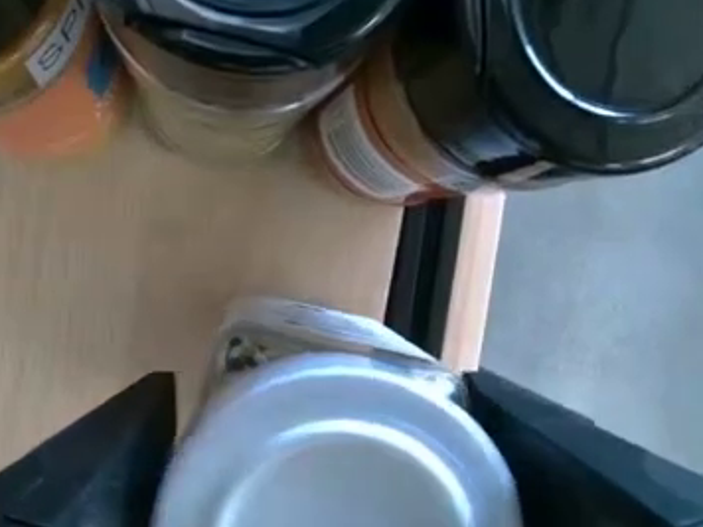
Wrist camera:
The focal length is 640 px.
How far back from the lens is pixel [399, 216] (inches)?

Close to 7.5 inches.

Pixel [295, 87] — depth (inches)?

I'd say 3.5 inches.

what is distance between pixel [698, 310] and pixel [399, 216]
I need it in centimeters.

approx 118.3 centimeters

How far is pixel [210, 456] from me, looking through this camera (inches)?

Depth: 2.9 inches.

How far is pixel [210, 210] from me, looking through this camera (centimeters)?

Around 17.7 centimeters.

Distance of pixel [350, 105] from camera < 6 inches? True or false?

True

